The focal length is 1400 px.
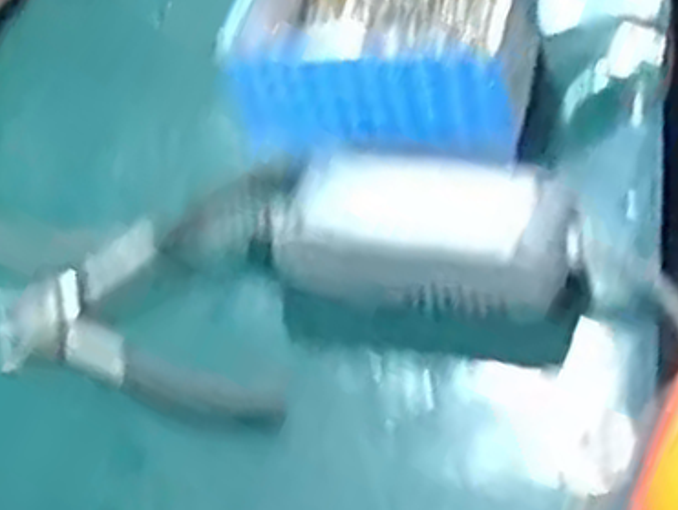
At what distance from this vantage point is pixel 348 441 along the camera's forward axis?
1.750ft

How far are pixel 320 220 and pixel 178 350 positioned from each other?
81 mm

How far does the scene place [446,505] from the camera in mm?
506

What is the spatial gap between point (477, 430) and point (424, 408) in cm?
2.2

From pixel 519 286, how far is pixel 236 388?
0.12 metres

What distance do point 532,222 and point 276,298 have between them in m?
0.11

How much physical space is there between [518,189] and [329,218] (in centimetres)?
8.2

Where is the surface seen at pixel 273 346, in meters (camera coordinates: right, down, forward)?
(-0.027, 0.037, 0.573)

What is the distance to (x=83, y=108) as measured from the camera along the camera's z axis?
73.1cm

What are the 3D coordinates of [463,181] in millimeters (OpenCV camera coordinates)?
(51, -30, 576)

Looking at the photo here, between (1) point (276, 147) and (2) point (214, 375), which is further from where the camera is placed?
(1) point (276, 147)

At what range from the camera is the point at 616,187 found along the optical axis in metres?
0.62

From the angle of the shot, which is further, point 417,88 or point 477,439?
point 417,88

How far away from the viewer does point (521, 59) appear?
2.073 feet

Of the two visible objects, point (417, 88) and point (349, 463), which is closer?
point (349, 463)

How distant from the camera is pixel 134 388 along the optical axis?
22.78 inches

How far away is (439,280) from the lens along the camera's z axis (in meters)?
0.57

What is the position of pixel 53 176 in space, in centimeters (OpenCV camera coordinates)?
(-14.1, -3.9, 69.7)

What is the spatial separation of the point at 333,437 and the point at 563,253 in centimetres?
11.7

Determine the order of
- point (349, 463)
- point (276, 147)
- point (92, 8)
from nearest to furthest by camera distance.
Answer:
point (349, 463)
point (276, 147)
point (92, 8)

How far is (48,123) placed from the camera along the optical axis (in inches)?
28.57

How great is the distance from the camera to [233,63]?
639 millimetres

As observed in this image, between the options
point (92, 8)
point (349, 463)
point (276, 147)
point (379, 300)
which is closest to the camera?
point (349, 463)
